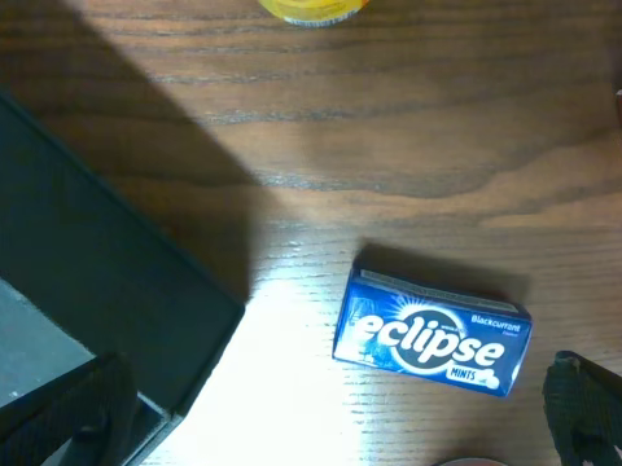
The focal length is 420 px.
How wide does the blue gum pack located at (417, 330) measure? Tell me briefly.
Something like 37 mm.
